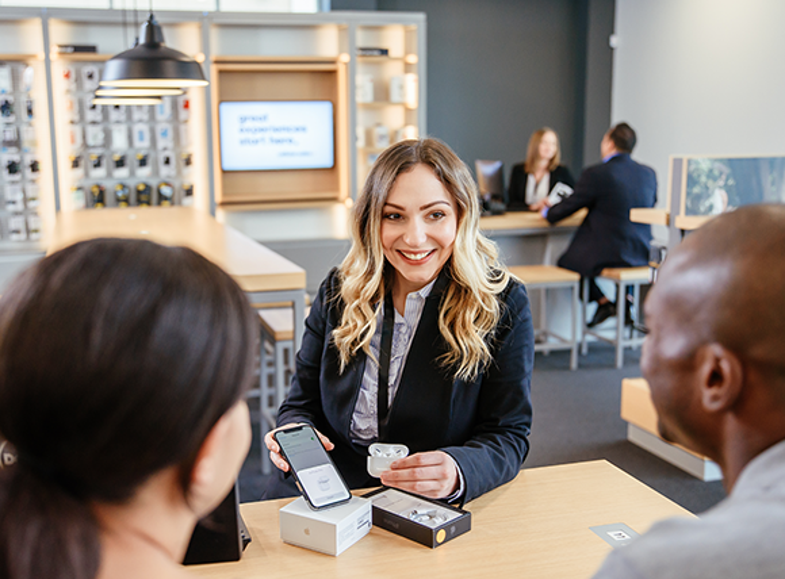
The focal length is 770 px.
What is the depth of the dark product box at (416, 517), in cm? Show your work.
Endpoints: (361, 496), (468, 531)
True size ≈ 18.9 cm
Size in pixels = √((468 − 361)² + (531 − 496)²) = 113 px
Depth = focal length × true size / size in pixels = 770 × 18.9 / 113 = 128.8 cm
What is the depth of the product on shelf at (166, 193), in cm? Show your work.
Endpoints: (165, 182), (165, 206)
True size ≈ 19.3 cm
Size in pixels = 206 − 182 = 24 px
Depth = focal length × true size / size in pixels = 770 × 19.3 / 24 = 619.2 cm
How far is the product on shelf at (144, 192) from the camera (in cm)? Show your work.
Endpoints: (143, 182), (143, 205)
True size ≈ 18.3 cm
Size in pixels = 205 − 182 = 23 px
Depth = focal length × true size / size in pixels = 770 × 18.3 / 23 = 612.7 cm
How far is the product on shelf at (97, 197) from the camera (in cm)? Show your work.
Endpoints: (97, 183), (98, 207)
True size ≈ 18.8 cm
Size in pixels = √((98 − 97)² + (207 − 183)²) = 24 px
Depth = focal length × true size / size in pixels = 770 × 18.8 / 24 = 603.2 cm
